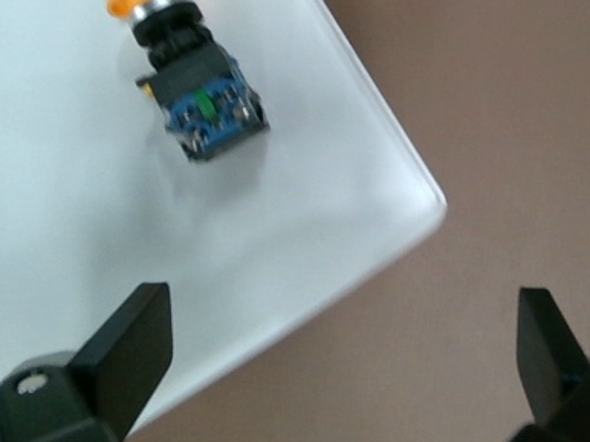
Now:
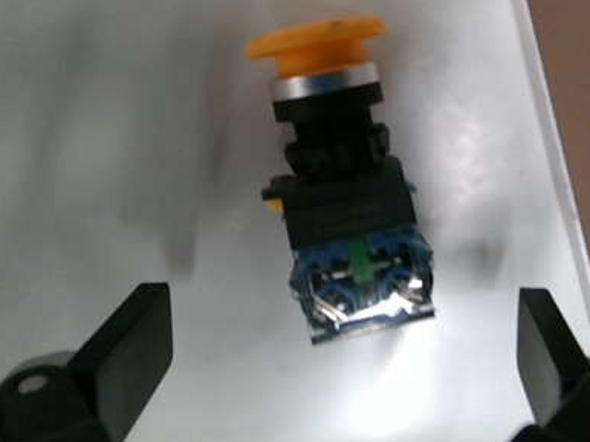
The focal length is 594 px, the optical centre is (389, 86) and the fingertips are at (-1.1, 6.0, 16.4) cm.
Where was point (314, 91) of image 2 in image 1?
[147, 12]
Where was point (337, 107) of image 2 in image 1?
[163, 17]
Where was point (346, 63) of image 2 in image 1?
out of view
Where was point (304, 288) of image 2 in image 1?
[176, 130]
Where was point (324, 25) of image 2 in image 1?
out of view
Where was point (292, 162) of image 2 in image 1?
[152, 62]
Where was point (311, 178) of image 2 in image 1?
[161, 63]
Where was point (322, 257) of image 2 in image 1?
[180, 106]
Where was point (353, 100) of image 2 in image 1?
[172, 10]
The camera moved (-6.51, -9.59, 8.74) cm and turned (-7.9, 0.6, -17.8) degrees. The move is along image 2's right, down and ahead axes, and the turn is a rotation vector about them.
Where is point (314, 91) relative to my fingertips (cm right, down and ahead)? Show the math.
Match in image 1: (147, 12)
Lens distortion: small
Without the rotation = (147, 12) rotated by (7.9, -0.6, 17.8) degrees = (180, -148)
Shift in y = -148 - 91 = -239 px
Pixels from centre = -148 - 86 = -234 px
Depth = (focal length · move down - pixels from centre · move ahead) / shift = (594 · (-9.59) - (-234) · 8.74) / (-239) = (-5696.46 - (-2045.16)) / (-239) = -3651.3 / (-239) = 15.3 cm
Right of the camera = (x - centre x) · depth / focal length = (314 - 389) · 15.3 / 594 = -1.9 cm
Down from the camera = (y - centre y) · depth / focal length = (91 - 86) · 15.3 / 594 = 0.1 cm
From the fingertips = (right, down, depth) - fingertips = (-1.9, 0.1, 15.3) - (-1.1, 6.0, 16.4) = (-0.8, -5.9, -1.1) cm
Is that point where the fingertips would close? no
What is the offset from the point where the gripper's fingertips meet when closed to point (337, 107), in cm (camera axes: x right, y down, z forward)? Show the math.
Match in image 1: (163, 17)
Lens distortion: small
Without the rotation = (163, 17) rotated by (7.9, -0.6, 17.8) degrees = (194, -137)
Shift in y = -137 - 107 = -244 px
Pixels from centre = -137 - 86 = -223 px
Depth = (focal length · move down - pixels from centre · move ahead) / shift = (594 · (-9.59) - (-223) · 8.74) / (-244) = (-5696.46 - (-1949.02)) / (-244) = -3747.44 / (-244) = 15.4 cm
Right of the camera = (x - centre x) · depth / focal length = (337 - 389) · 15.4 / 594 = -1.3 cm
Down from the camera = (y - centre y) · depth / focal length = (107 - 86) · 15.4 / 594 = 0.5 cm
From the fingertips = (right, down, depth) - fingertips = (-1.3, 0.5, 15.4) - (-1.1, 6.0, 16.4) = (-0.2, -5.5, -1.0) cm
Is that point where the fingertips would close? no
